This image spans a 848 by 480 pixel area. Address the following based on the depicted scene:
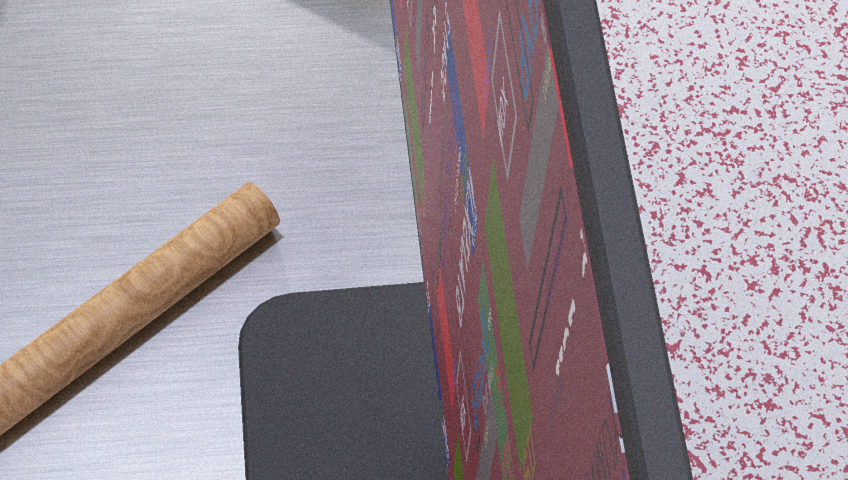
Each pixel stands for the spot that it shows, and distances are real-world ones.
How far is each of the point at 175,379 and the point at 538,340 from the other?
15.98 inches

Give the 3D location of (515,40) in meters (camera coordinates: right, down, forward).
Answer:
(0.019, -0.042, 0.327)

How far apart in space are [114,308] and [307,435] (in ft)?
0.340

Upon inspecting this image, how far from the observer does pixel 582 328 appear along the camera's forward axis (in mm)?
275

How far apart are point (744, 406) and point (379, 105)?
0.233m

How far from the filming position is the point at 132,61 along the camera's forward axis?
2.603 feet

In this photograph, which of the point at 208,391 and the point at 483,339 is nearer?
the point at 483,339

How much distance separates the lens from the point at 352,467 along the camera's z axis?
680 millimetres

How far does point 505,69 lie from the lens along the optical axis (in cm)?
34.6

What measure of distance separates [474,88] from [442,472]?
307 millimetres

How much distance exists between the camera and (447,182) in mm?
500

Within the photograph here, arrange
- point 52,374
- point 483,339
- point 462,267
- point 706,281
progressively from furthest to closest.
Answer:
point 706,281 > point 52,374 > point 462,267 > point 483,339

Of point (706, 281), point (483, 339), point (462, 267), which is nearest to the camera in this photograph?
point (483, 339)

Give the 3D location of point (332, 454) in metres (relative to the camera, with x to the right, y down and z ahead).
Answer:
(-0.040, 0.094, 0.682)

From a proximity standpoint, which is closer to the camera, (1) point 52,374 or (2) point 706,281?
(1) point 52,374

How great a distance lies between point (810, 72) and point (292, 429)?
32.9 centimetres

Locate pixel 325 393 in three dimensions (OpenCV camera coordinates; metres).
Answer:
(-0.044, 0.068, 0.696)

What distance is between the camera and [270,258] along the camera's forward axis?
0.740m

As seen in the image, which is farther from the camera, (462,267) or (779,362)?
(779,362)

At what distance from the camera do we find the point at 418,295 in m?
0.722

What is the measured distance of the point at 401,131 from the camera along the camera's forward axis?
0.777 m

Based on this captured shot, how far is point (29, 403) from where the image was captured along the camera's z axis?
683mm

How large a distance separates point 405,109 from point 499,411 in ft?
0.888
